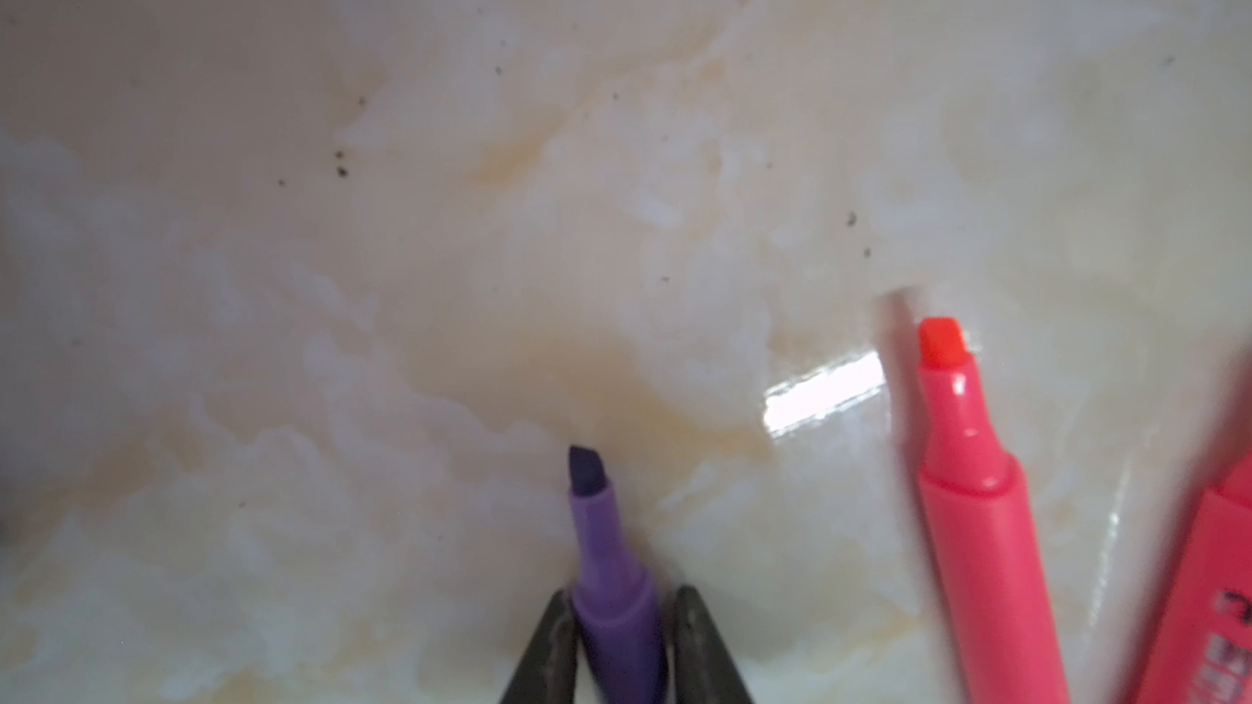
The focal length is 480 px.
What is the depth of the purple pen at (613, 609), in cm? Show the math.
True size ~ 1.4 cm
Endpoints: (577, 619), (656, 598)
Size in pixels = sqrt((656 - 577)**2 + (619 - 598)**2) = 82 px
Depth = focal length * true size / size in pixels = 480 * 1.4 / 82 = 8.2 cm
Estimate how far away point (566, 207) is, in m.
0.076
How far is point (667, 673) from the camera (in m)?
0.091
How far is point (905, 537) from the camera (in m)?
0.089
